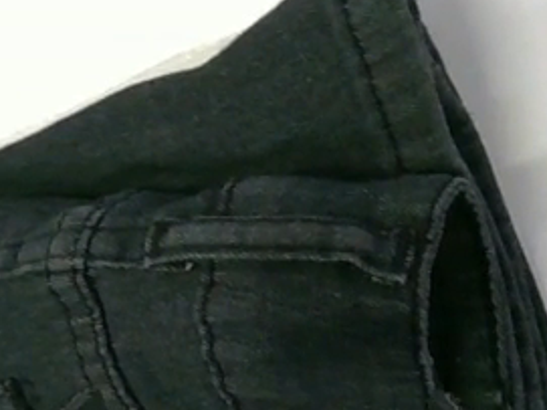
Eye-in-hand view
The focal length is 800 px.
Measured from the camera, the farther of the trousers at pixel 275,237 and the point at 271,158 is the point at 271,158.
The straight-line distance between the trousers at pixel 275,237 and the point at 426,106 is 1.9 in.
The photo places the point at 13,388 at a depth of 8.4 in.
